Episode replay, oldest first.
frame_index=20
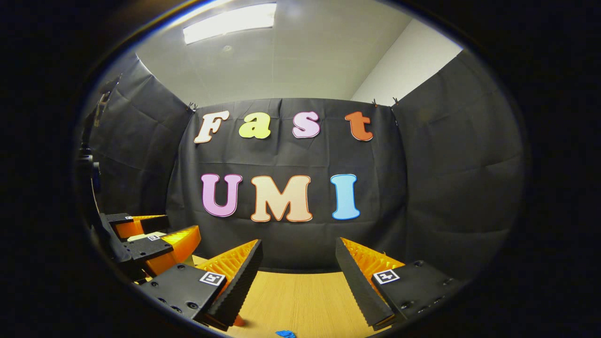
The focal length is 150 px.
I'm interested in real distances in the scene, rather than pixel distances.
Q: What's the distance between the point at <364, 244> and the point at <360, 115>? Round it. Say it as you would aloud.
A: Forty-one inches
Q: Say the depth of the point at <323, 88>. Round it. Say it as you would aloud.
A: Eighty-seven inches
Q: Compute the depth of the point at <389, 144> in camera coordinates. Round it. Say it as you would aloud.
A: Thirty-seven inches
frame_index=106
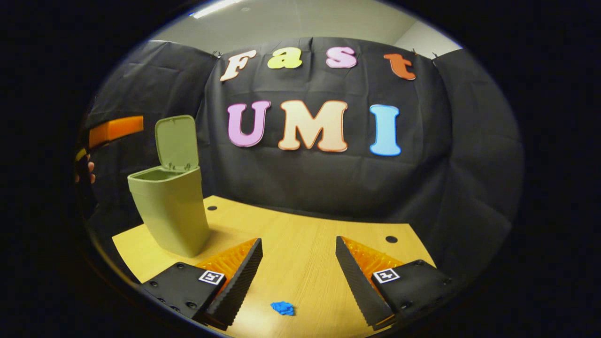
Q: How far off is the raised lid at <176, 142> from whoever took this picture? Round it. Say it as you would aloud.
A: Sixteen inches
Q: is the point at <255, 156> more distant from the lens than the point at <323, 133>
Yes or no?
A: Yes
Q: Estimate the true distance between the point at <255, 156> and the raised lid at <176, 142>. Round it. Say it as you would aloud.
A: Twenty-two inches
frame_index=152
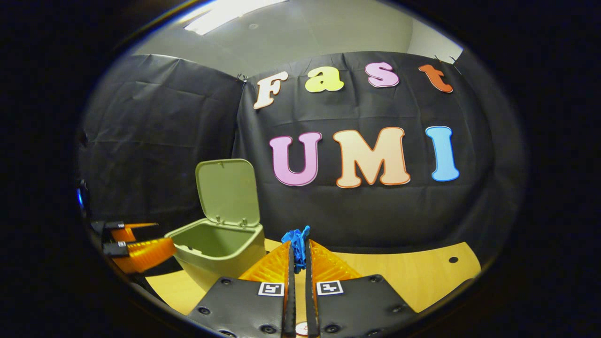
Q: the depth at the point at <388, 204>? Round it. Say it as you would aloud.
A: Twenty-six inches
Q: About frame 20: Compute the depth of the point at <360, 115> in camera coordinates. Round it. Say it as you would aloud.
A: Forty-one inches
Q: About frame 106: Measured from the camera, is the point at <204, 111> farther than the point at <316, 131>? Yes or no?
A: Yes
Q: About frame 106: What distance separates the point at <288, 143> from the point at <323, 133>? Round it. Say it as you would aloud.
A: Eight inches
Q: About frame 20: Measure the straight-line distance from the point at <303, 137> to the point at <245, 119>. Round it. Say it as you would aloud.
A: Twenty-one inches
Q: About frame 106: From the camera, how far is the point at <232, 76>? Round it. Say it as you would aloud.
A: Thirty-five inches
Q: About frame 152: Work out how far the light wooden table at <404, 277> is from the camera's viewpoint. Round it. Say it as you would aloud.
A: Fourteen inches
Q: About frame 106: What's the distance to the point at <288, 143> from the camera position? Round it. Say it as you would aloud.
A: Thirty-four inches
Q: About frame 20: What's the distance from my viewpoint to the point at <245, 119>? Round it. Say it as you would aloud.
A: Forty-four inches
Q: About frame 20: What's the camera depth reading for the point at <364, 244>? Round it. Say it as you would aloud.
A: Thirty-two inches
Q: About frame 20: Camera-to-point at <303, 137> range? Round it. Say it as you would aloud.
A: Forty-one inches
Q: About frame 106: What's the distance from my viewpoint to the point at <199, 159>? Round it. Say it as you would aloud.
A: Forty-three inches
